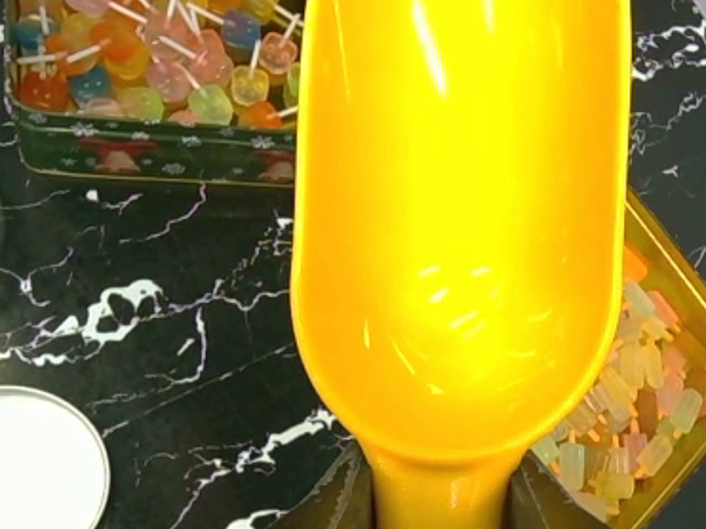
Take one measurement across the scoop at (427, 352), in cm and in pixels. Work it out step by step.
True span ≈ 5.1 cm
Edges: (300, 347), (602, 360)
Span in pixels = √((602 - 300)² + (360 - 347)²) = 302 px
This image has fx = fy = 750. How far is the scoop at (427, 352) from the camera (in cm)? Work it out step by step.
Distance from the camera = focal length × true span / span in pixels = 750 × 5.1 / 302 = 12.7 cm
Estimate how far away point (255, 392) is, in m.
0.384
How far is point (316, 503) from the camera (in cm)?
12.0
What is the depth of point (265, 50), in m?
0.423
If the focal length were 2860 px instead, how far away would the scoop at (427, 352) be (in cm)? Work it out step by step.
Distance from the camera = focal length × true span / span in pixels = 2860 × 5.1 / 302 = 48.3 cm
